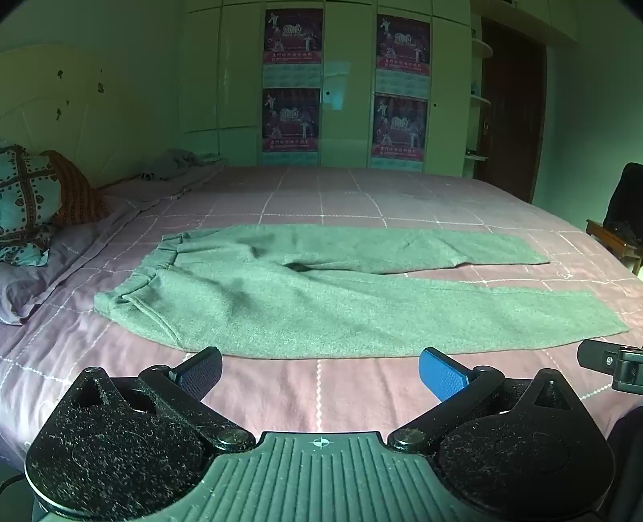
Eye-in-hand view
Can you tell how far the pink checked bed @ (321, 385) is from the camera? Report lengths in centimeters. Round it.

Its depth is about 28 centimeters.

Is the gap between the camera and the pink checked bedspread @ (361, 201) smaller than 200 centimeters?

Yes

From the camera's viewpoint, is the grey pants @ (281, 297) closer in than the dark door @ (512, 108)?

Yes

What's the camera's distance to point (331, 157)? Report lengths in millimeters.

1925 millimeters or so.

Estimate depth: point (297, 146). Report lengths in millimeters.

I'd say 1881 millimeters.

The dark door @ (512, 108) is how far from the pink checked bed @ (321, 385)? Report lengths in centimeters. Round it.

About 307 centimeters.

